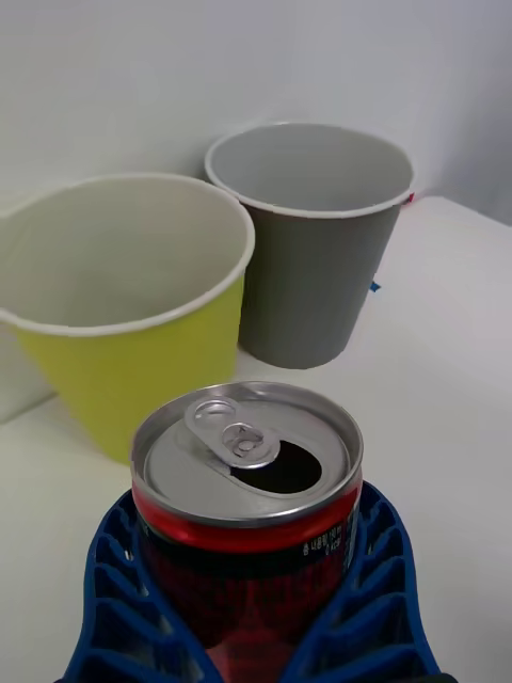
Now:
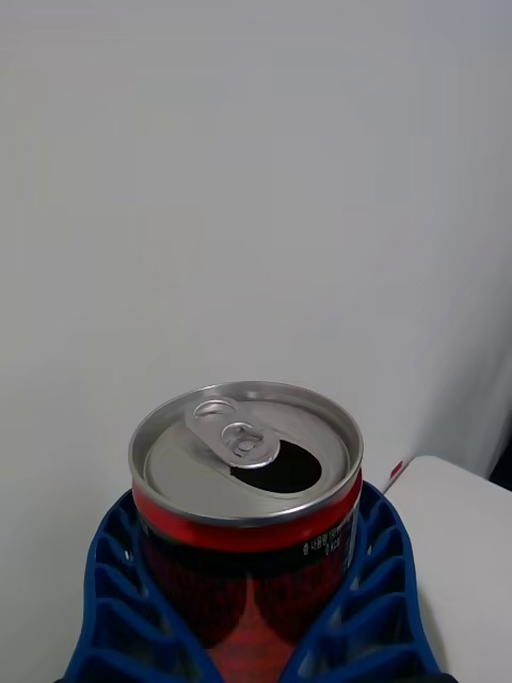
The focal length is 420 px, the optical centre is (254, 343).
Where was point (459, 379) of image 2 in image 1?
[489, 121]
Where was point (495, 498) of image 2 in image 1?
[492, 226]
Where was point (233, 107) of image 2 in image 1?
out of view
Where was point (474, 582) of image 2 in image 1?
[454, 267]
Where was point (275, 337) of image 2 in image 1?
out of view
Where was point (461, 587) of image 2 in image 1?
[442, 268]
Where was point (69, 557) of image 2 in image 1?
[148, 36]
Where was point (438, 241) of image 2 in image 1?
out of view
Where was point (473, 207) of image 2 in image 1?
out of view
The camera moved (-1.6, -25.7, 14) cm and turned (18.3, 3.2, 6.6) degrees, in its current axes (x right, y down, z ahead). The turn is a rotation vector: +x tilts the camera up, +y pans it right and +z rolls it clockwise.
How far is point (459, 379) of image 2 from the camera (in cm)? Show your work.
Match in image 1: (489, 121)
Lens distortion: small
Without the rotation = (489, 121) rotated by (-18.3, -3.2, -6.6) degrees = (419, 255)
Disparity in y = 255 − 379 = -124 px
Pixels from centre = 255 − 343 = -88 px
Depth = (focal length × move down − pixels from centre × move ahead) / disparity = (420 × (-25.7) − (-88) × 14) / (-124) = (-10794 − (-1232)) / (-124) = -9562 / (-124) = 77.1 cm
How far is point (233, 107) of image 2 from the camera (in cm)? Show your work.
Match in image 1: out of view, so can't triangulate
Estimated depth ≈ 24.3 cm
